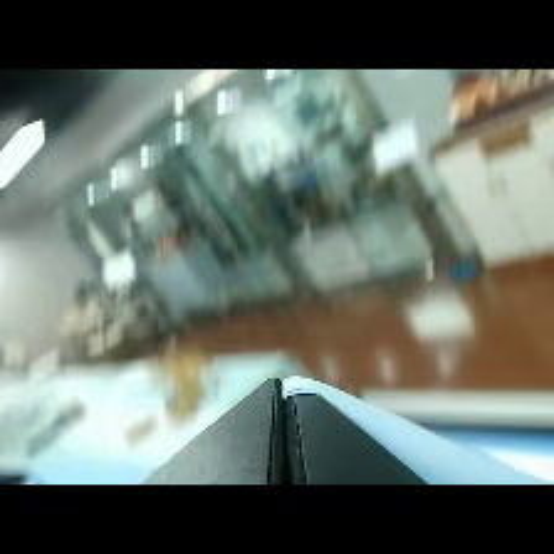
[request] What's the distance from my viewpoint to the point at x=218, y=443?
[reply] 116 mm
[request] Any idea how far the point at x=213, y=448 is from the point at x=317, y=451?
[reply] 21 mm
[request] I'd like the distance from the camera to the point at x=320, y=468.
[reply] 109 mm
